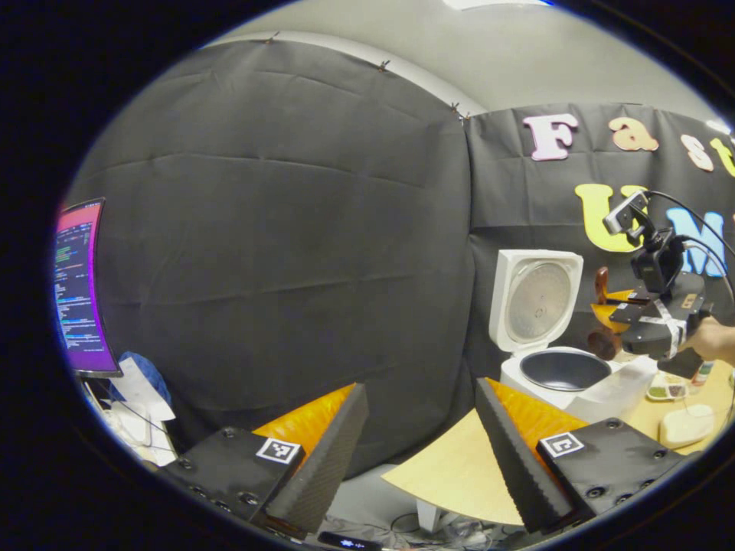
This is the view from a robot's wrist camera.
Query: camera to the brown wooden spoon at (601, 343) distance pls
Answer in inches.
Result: Roughly 7.4 in.
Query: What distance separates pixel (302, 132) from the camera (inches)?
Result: Roughly 25.5 in.
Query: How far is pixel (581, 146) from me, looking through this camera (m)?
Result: Roughly 0.624 m.
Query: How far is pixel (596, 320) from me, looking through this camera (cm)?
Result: Roughly 65.0 cm.
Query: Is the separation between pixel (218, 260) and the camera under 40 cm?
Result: No.
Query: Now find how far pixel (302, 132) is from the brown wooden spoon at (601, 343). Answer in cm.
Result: Roughly 93.0 cm.
